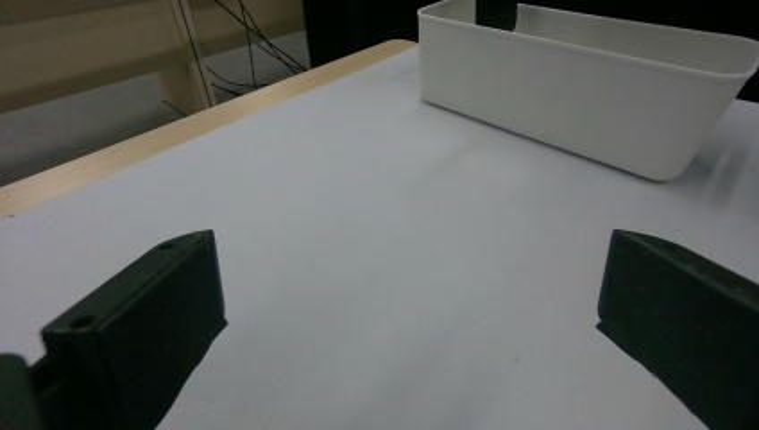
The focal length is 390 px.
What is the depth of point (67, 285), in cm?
24.8
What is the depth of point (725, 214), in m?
0.301
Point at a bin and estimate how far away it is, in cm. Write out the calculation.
Pixel: (575, 92)
Opposite edges: (419, 64), (724, 112)
Apparent span = √((724 - 419)² + (112 - 64)²) = 309 px
Real span ≈ 26.3 cm
Distance from the camera = focal length × real span / apparent span = 390 × 26.3 / 309 = 33.2 cm
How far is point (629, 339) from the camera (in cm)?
8.4
